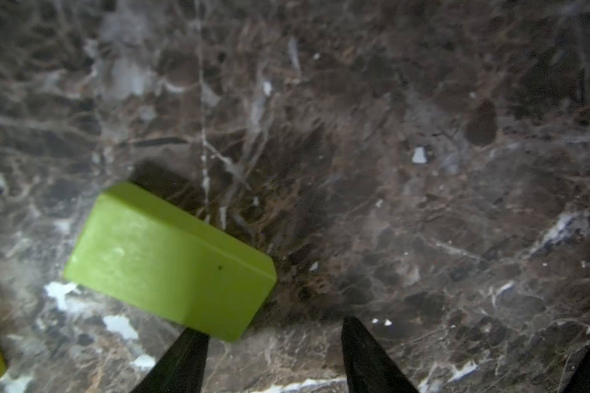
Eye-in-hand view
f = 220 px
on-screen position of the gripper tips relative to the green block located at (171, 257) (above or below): Below.
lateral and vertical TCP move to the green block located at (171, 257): 3 cm to the left; 4 cm up.
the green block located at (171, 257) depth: 7 cm.
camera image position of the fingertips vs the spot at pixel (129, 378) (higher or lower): Higher.
